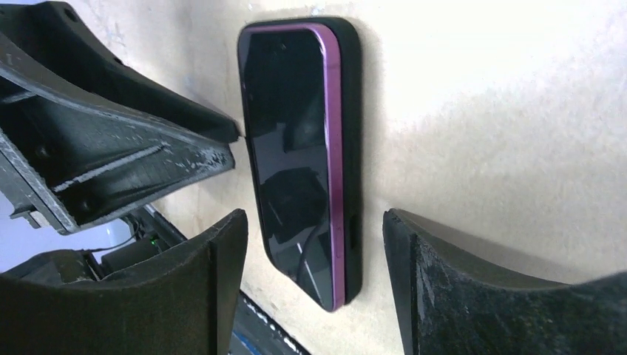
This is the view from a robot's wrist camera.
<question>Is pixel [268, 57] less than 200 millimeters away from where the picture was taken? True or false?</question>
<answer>true</answer>
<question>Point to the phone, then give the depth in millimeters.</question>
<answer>[292, 147], 154 millimeters</answer>
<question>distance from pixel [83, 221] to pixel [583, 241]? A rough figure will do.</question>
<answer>207 millimeters</answer>
